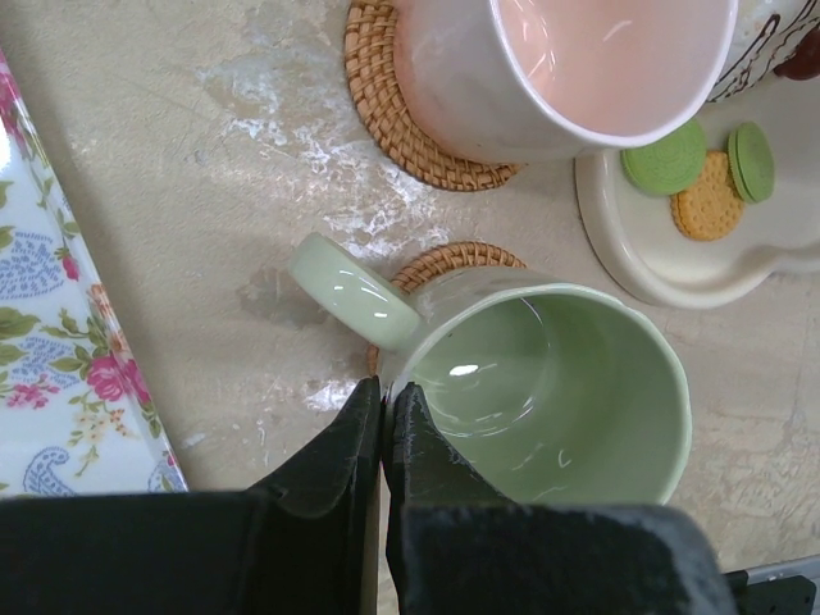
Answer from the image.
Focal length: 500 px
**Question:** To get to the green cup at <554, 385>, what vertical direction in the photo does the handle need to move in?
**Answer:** down

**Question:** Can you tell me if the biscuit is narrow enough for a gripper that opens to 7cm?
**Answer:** yes

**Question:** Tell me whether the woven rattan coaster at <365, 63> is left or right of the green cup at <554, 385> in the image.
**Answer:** left

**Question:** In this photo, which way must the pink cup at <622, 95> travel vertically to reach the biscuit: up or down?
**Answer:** down

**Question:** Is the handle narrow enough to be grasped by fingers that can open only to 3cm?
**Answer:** yes

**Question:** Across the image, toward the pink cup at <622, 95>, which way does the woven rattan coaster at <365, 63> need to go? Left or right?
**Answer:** right

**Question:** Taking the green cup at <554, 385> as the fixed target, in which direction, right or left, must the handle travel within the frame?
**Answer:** right

